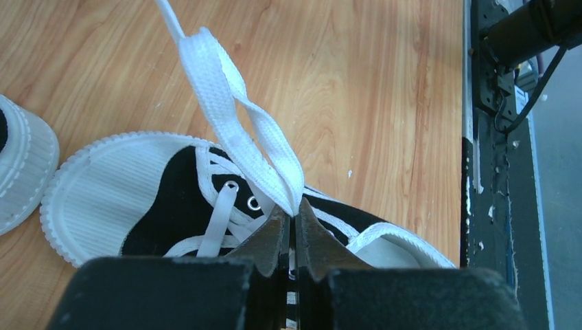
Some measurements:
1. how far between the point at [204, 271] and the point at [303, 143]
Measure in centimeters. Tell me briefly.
Roughly 21.6 cm in a straight line.
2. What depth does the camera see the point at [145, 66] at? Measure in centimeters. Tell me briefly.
Estimated at 20.9 cm.
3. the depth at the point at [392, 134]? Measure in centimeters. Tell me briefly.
Around 29.1 cm.
